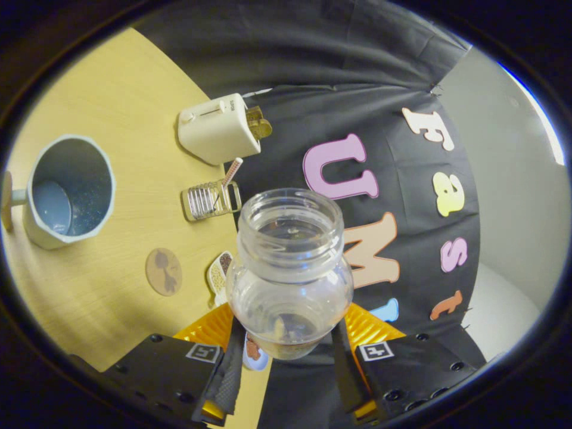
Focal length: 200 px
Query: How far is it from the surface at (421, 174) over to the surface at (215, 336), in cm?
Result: From the surface at (421, 174) to the surface at (215, 336) it is 104 centimetres.
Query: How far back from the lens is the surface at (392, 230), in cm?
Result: The surface at (392, 230) is at a depth of 77 centimetres.
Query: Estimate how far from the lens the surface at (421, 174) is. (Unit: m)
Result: The z-distance from the camera to the surface at (421, 174) is 0.78 metres.
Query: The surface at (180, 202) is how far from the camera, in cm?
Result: The camera sees the surface at (180, 202) at a depth of 36 centimetres.
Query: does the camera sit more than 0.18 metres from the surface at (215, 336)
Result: no
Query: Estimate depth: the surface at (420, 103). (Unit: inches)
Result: The surface at (420, 103) sits 31 inches from the camera.
